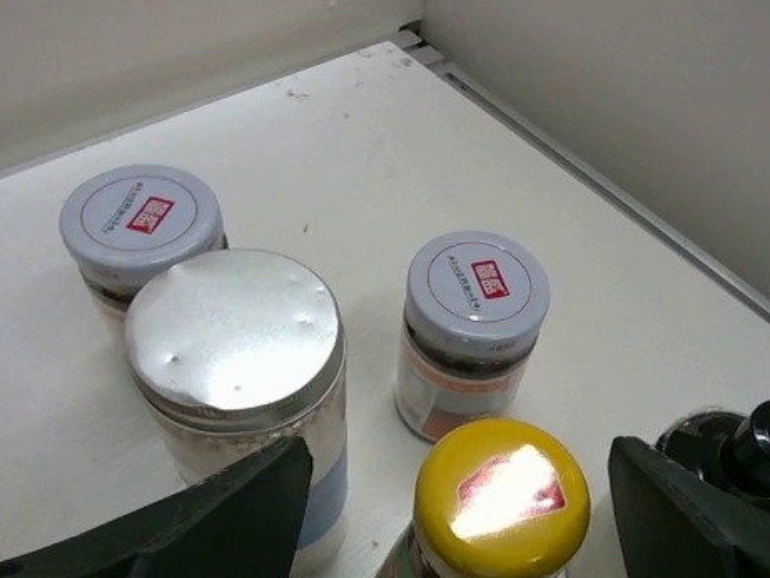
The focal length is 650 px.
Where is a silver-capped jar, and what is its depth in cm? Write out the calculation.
Pixel: (234, 333)
Edges: (152, 409), (344, 406)
Apparent size = √((344 - 152)² + (409 - 406)²) = 192 px
Real size ≈ 5.3 cm
Distance = focal length · real size / apparent size = 650 · 5.3 / 192 = 17.9 cm
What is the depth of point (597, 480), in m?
0.341
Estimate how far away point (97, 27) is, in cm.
39.9
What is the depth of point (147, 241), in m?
0.259
